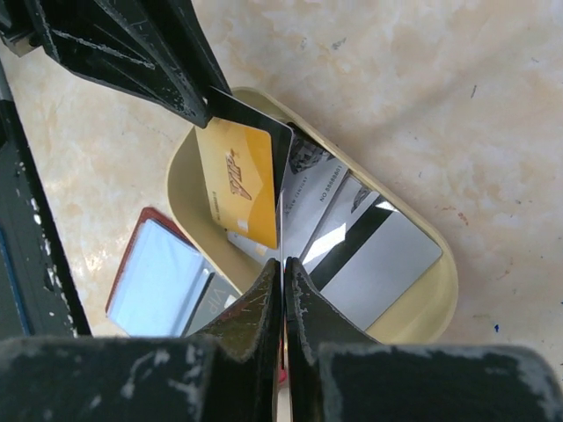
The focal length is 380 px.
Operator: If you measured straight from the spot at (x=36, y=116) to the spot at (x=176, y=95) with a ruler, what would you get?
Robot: Close to 288 millimetres.
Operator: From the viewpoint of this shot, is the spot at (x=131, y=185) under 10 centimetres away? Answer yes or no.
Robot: no
